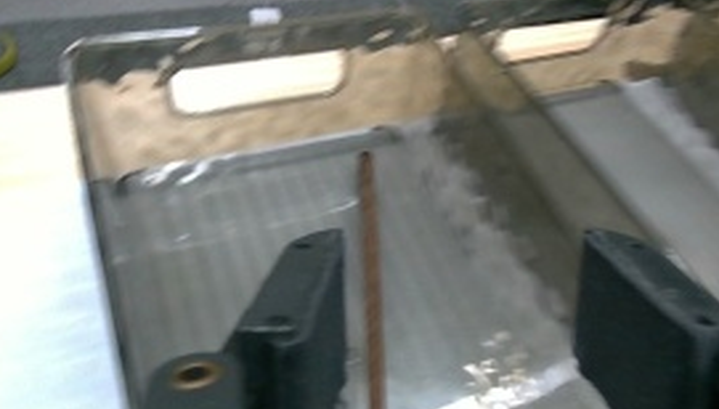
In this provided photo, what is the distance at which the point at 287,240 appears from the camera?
0.915 feet

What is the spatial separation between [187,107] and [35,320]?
4.39 inches

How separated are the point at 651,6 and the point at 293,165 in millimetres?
239

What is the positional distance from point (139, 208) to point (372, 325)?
12.5 cm

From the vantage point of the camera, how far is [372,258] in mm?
273

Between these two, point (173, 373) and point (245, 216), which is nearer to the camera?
point (173, 373)

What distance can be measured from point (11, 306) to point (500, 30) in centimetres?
26.9

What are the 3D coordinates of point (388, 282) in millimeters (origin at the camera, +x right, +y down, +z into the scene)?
(14, 37, 269)

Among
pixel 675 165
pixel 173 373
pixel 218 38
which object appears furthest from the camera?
pixel 675 165

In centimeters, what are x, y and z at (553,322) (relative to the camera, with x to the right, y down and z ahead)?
(7.9, 4.8, 22.6)

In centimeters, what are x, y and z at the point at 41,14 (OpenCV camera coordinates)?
(-74.2, -44.4, 144.1)

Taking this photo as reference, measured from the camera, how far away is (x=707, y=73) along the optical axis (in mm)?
343

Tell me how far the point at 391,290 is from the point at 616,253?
0.609ft

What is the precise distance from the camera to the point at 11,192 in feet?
0.94

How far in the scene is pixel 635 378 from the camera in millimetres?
76

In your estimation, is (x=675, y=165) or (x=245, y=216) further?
(x=675, y=165)

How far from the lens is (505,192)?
0.790 ft

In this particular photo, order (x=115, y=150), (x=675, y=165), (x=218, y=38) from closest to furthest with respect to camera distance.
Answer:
(x=218, y=38) < (x=115, y=150) < (x=675, y=165)

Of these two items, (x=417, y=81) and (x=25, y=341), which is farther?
(x=417, y=81)

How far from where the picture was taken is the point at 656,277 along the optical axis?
0.08 metres

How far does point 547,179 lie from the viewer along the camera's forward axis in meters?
0.25

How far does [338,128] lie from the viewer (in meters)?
0.33

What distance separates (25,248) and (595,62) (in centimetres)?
34.2
